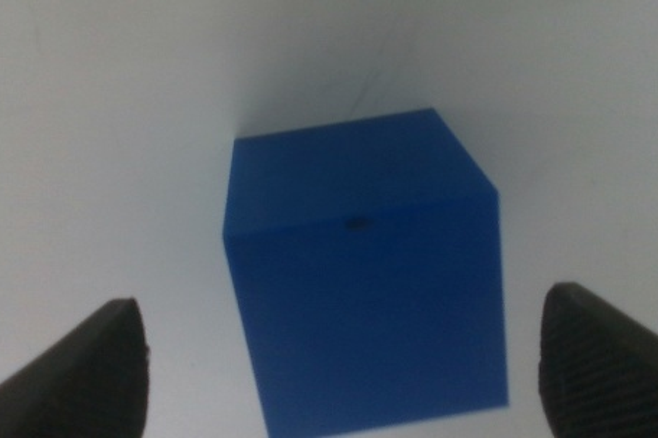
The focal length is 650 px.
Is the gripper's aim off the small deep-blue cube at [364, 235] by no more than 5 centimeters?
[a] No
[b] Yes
b
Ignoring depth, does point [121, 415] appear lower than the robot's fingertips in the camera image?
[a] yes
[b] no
a
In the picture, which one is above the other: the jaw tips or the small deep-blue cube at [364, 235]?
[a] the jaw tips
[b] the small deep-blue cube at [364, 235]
b
